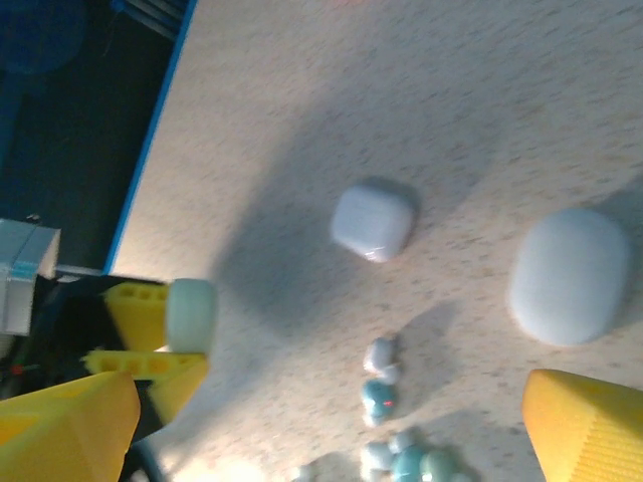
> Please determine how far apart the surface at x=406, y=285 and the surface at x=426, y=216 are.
approx. 1.8 in
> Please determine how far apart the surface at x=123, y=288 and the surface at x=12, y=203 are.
approx. 19.1 in
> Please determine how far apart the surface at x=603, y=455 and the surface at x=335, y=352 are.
approx. 8.5 in
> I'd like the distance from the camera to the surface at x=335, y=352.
approx. 10.8 in
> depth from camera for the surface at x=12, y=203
approx. 23.1 in
